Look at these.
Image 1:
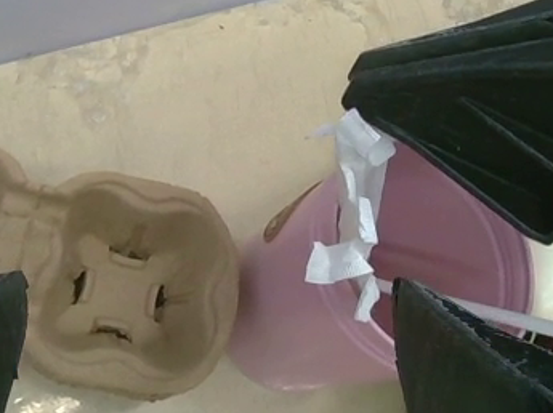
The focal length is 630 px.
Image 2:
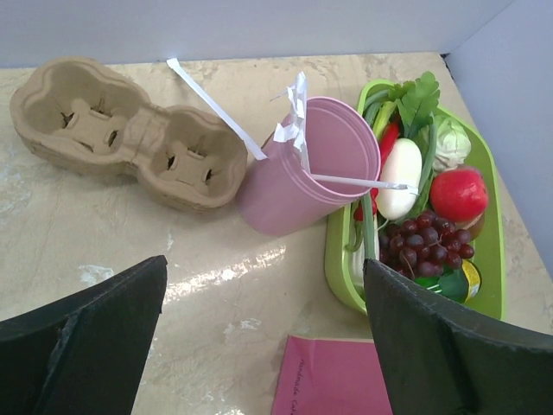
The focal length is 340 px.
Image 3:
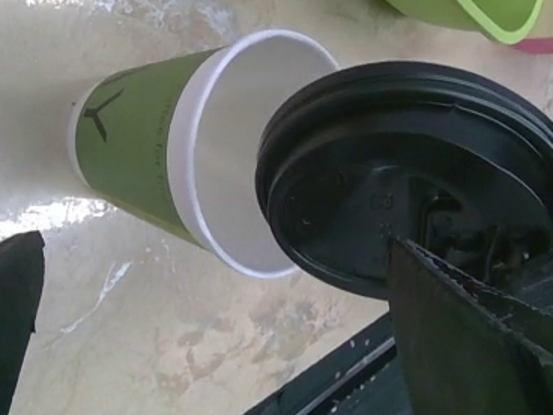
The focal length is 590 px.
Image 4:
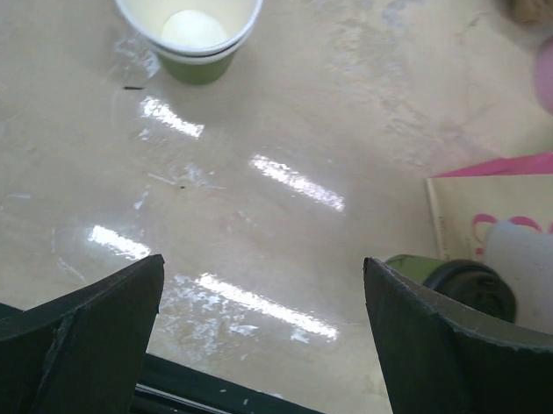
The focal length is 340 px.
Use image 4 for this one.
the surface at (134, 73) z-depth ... 31.6 centimeters
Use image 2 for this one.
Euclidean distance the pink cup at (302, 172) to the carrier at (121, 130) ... 19.4 centimeters
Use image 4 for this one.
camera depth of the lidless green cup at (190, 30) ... 29.9 centimeters
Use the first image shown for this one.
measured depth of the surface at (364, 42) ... 51.4 centimeters
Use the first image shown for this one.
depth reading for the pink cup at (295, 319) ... 29.8 centimeters
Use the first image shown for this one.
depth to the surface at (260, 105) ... 45.3 centimeters
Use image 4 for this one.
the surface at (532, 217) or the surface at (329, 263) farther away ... The surface at (329, 263)
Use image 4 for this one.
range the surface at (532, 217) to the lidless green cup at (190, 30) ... 32.8 centimeters
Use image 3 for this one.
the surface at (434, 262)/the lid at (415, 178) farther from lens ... The lid at (415, 178)
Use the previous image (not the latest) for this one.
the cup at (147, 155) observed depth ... 19.3 centimeters
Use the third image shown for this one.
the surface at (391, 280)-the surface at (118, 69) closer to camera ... The surface at (391, 280)
